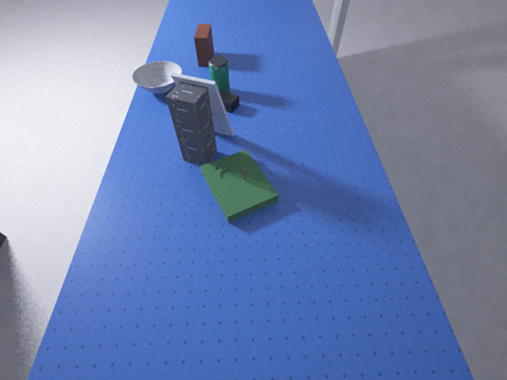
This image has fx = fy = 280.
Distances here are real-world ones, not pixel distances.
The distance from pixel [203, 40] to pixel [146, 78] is 26.1 cm.
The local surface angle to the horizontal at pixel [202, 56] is 90 deg.
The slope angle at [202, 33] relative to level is 1 deg.
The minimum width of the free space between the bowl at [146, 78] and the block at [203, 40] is 10.8 cm.
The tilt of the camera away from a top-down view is 38 deg.
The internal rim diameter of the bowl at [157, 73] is 17.4 cm.
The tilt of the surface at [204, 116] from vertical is 0 deg.
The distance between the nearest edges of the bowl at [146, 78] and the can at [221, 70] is 11.0 cm.
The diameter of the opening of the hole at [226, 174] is 3.7 cm.
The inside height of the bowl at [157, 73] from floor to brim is 5.6 cm.
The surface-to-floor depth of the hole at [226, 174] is 0.5 cm.
